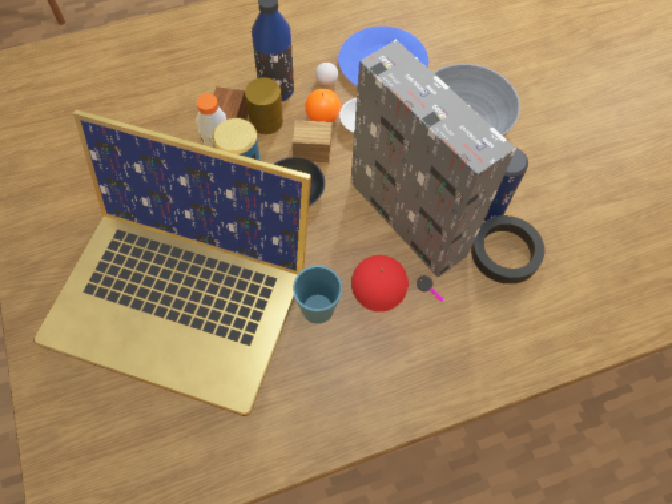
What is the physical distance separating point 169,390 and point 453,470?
109.7 cm

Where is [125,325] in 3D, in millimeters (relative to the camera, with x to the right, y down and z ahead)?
(-300, 105, 895)

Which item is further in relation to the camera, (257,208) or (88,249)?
(88,249)

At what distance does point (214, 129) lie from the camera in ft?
3.02

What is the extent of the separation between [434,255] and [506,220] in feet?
0.47

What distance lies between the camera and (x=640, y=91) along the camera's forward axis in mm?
1127

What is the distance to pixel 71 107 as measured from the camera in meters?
1.09

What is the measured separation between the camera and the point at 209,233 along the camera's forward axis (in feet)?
3.04

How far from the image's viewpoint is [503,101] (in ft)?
3.50

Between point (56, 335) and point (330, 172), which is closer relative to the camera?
point (56, 335)

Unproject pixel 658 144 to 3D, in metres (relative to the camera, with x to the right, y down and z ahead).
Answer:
(0.545, -0.182, 1.074)

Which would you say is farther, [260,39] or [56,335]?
[260,39]

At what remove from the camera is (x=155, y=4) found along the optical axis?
2510mm

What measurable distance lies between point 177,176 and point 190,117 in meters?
0.27

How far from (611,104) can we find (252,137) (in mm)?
644

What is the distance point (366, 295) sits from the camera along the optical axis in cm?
87.3

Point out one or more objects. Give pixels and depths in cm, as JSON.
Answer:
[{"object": "bottle", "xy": [273, 45], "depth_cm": 98.2}, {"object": "box", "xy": [423, 157], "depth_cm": 78.4}, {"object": "block", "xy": [312, 140], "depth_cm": 100.2}, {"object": "laptop", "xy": [181, 265], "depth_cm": 93.9}]

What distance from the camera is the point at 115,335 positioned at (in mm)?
888
